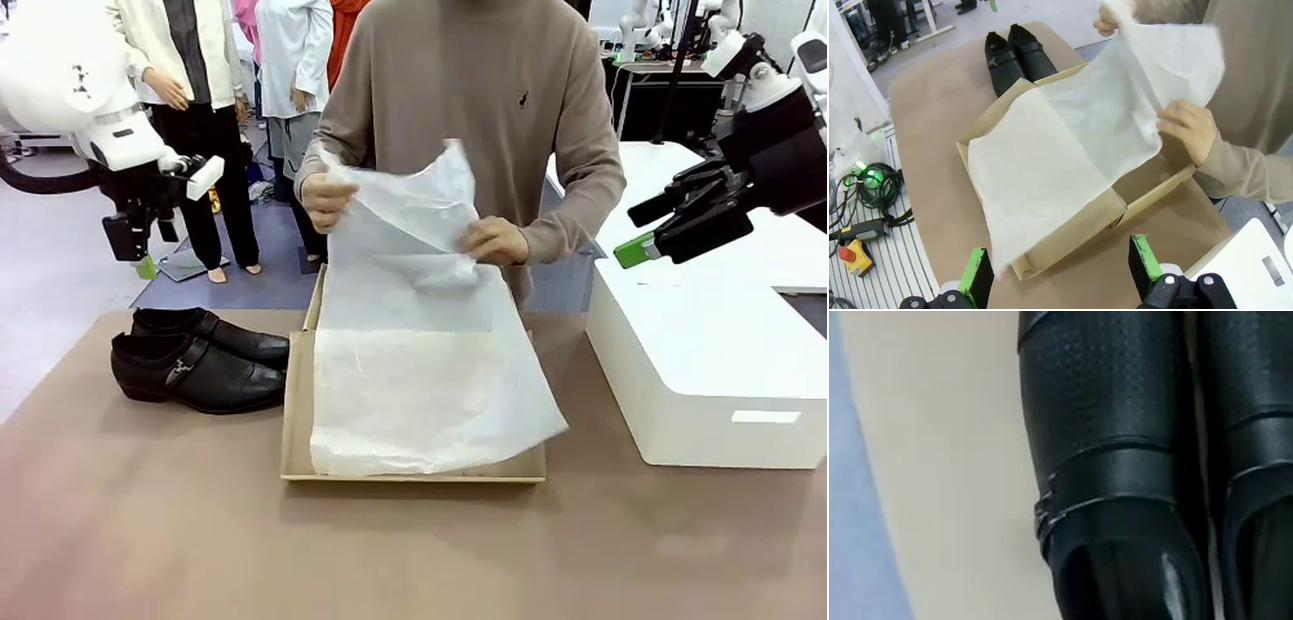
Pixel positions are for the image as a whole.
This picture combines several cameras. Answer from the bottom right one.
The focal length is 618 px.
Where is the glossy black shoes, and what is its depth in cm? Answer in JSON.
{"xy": [1113, 450], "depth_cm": 25.5}
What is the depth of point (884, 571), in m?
1.440
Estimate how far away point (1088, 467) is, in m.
0.257
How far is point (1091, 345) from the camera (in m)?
0.272
